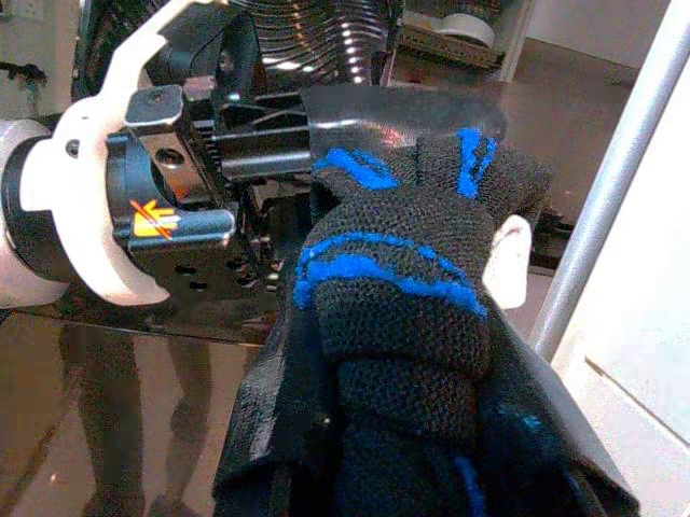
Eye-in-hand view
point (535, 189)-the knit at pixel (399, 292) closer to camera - The knit at pixel (399, 292).
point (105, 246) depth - 12 cm.
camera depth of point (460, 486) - 6 cm.
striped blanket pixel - No striped blanket in this image.
